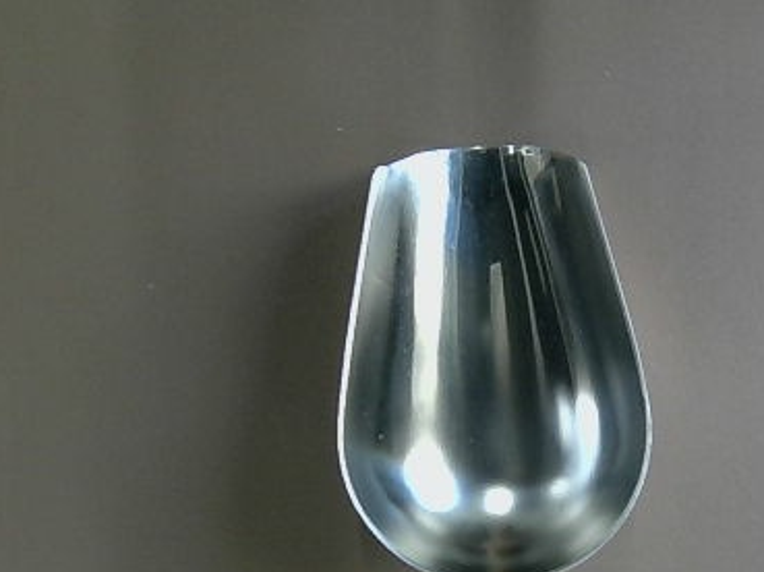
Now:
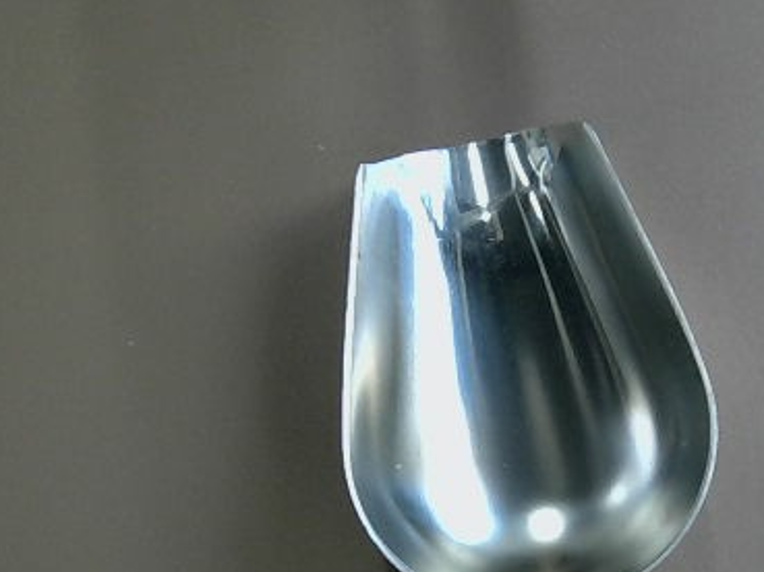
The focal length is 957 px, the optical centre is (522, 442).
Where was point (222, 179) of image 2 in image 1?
[245, 144]
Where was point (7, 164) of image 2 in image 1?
[41, 97]
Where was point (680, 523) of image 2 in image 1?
[610, 521]
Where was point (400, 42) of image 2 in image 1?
[423, 37]
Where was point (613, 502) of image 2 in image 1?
[557, 492]
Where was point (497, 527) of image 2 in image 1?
[459, 498]
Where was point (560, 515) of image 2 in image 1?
[511, 494]
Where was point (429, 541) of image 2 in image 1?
[401, 509]
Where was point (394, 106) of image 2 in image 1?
[411, 99]
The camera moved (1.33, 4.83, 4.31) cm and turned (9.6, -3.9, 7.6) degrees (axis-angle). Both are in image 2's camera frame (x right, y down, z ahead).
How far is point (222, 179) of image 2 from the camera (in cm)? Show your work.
In image 1: (245, 144)
Lens distortion: small
With the camera's turn undone = (245, 144) rotated by (-9.6, 3.9, -7.6) degrees = (298, 348)
Shift in y = 348 − 179 = 169 px
Pixels from centre = 348 − 442 = -94 px
Depth = (focal length × move down − pixels from centre × move ahead) / shift = (957 × 4.83 − (-94) × 4.31) / 169 = (4622.31 − (-405.14)) / 169 = 5027.45 / 169 = 29.7 cm
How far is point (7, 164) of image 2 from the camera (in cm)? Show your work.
In image 1: (41, 97)
Lens distortion: small
With the camera's turn undone = (41, 97) rotated by (-9.6, 3.9, -7.6) degrees = (109, 334)
Shift in y = 334 − 164 = 170 px
Pixels from centre = 334 − 442 = -108 px
Depth = (focal length × move down − pixels from centre × move ahead) / shift = (957 × 4.83 − (-108) × 4.31) / 170 = (4622.31 − (-465.48)) / 170 = 5087.79 / 170 = 29.9 cm
